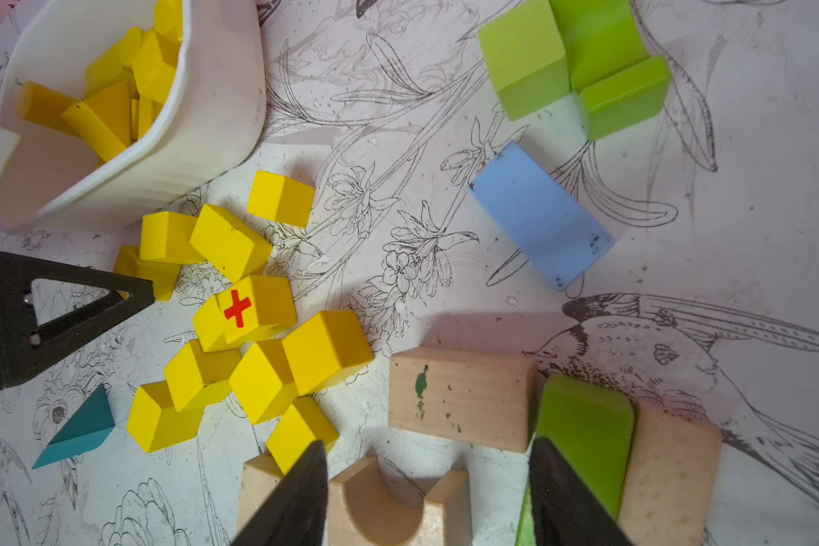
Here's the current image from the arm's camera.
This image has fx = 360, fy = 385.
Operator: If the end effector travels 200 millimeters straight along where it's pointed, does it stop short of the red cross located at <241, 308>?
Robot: No
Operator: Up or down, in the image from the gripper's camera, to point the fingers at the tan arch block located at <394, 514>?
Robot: Down
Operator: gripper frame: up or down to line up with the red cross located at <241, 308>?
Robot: Down
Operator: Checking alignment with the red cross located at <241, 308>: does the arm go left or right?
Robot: Left
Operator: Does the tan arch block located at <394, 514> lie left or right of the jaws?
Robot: Left
